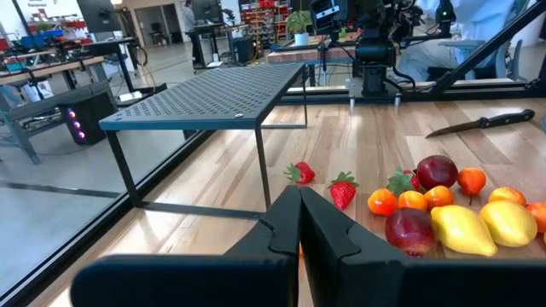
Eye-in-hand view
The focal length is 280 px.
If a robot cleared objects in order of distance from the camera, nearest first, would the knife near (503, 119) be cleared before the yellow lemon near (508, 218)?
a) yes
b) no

b) no

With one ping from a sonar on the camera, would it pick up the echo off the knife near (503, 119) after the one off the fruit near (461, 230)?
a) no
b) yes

b) yes

